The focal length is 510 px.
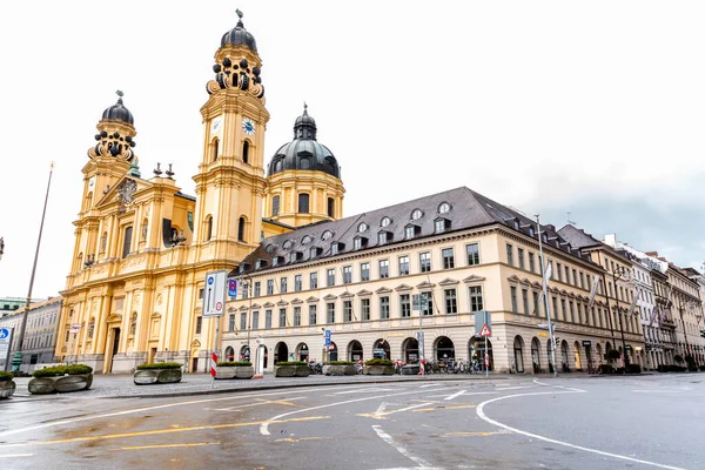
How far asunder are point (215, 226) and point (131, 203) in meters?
17.9

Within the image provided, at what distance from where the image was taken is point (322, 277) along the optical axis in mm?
50844

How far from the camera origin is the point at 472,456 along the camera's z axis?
266 inches

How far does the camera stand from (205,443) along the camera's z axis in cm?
787

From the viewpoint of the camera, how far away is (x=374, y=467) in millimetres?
6078

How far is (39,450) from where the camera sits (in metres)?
7.43

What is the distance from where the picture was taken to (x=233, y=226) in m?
62.4

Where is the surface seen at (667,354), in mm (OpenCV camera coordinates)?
(45845, 17331, 74312)

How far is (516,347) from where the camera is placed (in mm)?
39562

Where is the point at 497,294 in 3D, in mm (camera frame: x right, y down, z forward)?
(10907, 4460, 38438)

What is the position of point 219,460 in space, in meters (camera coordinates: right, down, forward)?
(-1.72, 2.90, 6.59)

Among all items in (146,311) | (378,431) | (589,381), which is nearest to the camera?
(378,431)

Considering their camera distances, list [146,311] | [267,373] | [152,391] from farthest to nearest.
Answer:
[146,311]
[267,373]
[152,391]

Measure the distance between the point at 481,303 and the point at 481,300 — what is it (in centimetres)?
27

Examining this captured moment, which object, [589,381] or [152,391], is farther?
[589,381]

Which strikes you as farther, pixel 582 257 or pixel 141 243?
pixel 141 243

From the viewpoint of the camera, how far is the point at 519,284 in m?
41.3

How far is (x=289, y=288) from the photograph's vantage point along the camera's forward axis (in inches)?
2112

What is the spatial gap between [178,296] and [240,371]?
35802mm

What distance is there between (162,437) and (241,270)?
51.8 metres

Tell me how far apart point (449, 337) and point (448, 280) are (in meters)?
4.56

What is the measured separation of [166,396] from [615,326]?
53526 mm

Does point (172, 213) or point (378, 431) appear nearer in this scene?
point (378, 431)
